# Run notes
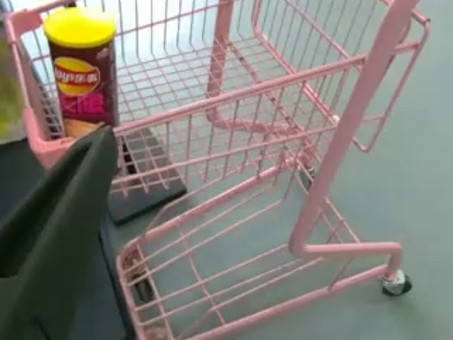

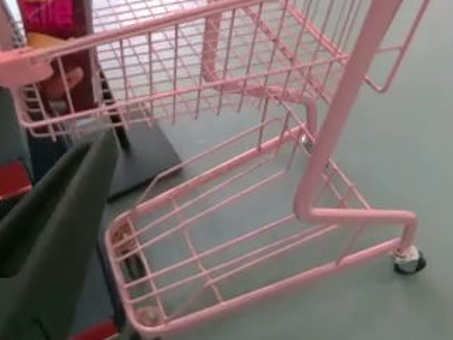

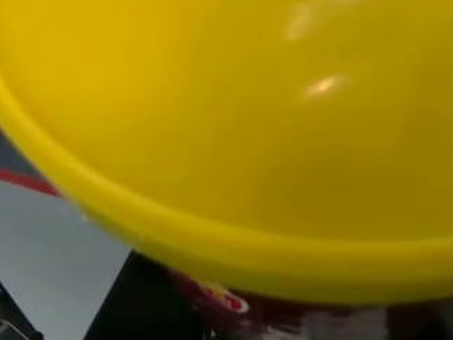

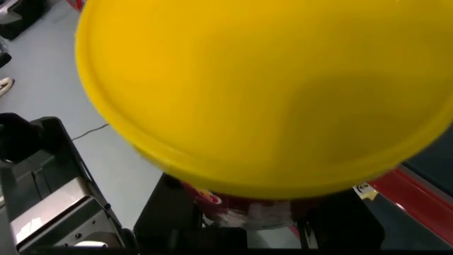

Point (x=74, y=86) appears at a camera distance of 165.7 centimetres.
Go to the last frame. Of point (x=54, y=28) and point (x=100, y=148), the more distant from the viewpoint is point (x=54, y=28).
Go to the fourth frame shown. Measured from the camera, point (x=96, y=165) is 135.5 centimetres away.
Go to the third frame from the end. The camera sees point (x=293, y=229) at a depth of 110.5 centimetres.
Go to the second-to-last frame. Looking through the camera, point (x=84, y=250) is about 133.2 centimetres away.
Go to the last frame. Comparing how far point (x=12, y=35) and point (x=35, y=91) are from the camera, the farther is point (x=12, y=35).
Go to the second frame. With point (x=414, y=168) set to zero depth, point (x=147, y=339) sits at -32.8 centimetres.
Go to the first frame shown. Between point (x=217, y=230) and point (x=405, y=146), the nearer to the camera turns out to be point (x=217, y=230).
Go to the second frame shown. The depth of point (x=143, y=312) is 88.0 centimetres.
